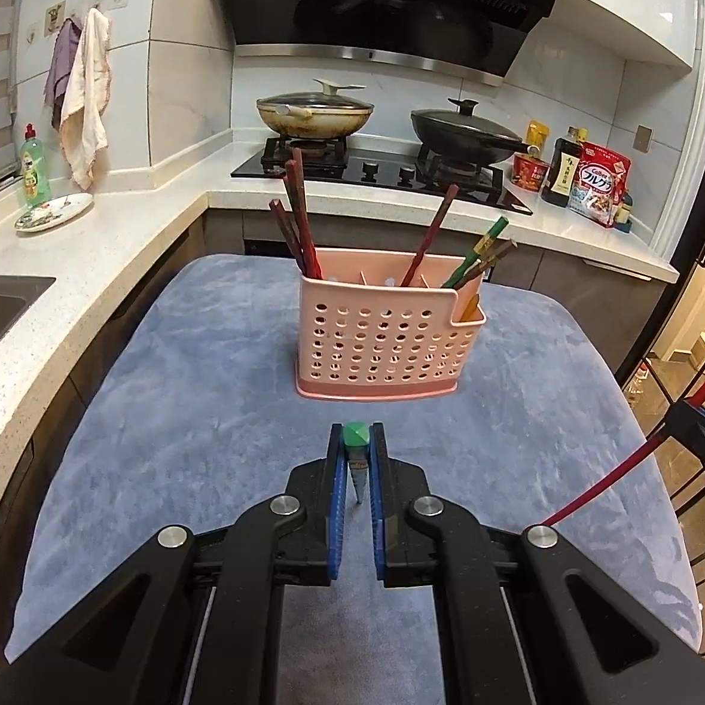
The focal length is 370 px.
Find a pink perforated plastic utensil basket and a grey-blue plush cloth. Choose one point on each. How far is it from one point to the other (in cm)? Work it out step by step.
Pink perforated plastic utensil basket: at (386, 339), depth ≈ 34.1 cm
Grey-blue plush cloth: at (189, 403), depth ≈ 35.3 cm
Difference in the image plane ≈ 21.4 cm
Depth difference = 35.3 - 34.1 = 1.2 cm
Distance = √(difference in the image plane² + depth difference²) = √(21.4² + 1.2²) = 21.4 cm
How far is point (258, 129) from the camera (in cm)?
112.1
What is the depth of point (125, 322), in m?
0.463
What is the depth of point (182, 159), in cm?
78.9
